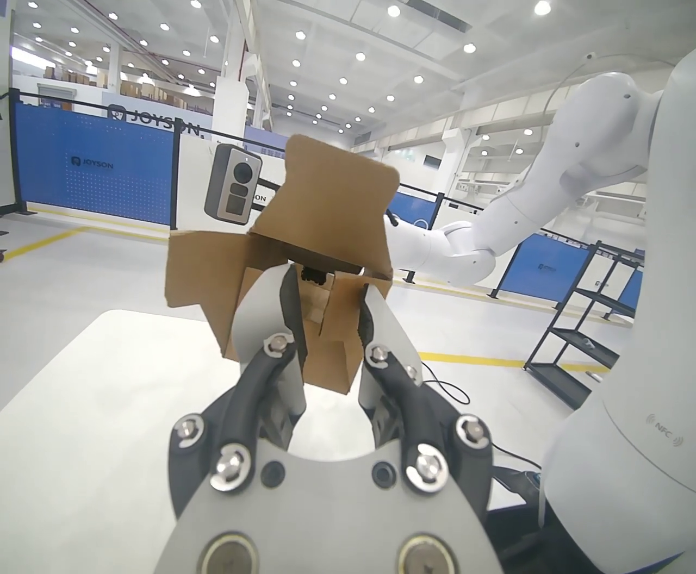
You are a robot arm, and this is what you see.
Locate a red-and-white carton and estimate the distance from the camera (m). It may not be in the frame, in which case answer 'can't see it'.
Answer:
can't see it
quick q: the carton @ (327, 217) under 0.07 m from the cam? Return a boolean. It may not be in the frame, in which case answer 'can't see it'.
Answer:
False
